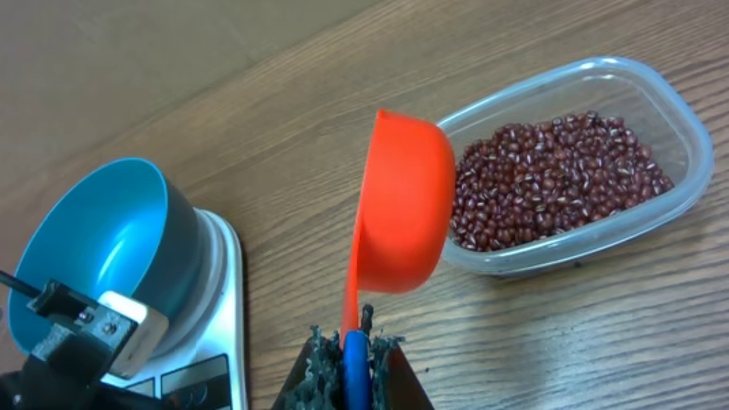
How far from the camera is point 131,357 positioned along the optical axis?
259 mm

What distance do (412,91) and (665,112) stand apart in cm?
23.2

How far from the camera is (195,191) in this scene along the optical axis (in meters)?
0.499

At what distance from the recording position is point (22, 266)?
38.2cm

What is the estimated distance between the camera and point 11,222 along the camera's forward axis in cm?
63.9

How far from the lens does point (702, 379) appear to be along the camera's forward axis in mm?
241

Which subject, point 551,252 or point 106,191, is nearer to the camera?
point 551,252

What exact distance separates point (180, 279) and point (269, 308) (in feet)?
0.254

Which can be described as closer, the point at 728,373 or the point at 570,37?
the point at 728,373

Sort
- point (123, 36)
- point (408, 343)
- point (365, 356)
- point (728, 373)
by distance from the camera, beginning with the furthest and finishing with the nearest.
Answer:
point (123, 36) > point (408, 343) > point (728, 373) > point (365, 356)

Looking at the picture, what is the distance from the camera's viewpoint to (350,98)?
46.7cm

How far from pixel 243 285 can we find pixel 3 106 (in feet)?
1.466

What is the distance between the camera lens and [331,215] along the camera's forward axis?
401 millimetres

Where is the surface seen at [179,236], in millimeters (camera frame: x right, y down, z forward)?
(-143, 24, 342)

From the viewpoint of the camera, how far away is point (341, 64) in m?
0.502

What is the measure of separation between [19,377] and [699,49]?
509mm

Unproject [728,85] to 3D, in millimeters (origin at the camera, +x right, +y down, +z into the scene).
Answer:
(259, -86, 310)
